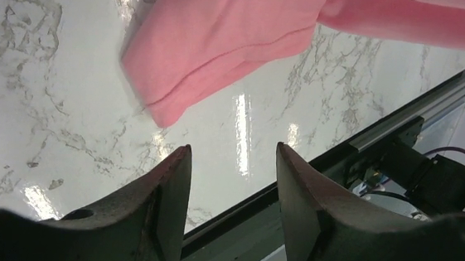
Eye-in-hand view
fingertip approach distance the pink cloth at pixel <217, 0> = 10.6 cm
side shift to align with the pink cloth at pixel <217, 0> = left 1.0 cm
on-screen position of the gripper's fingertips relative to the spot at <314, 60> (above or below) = below
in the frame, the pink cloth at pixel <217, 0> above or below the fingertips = above
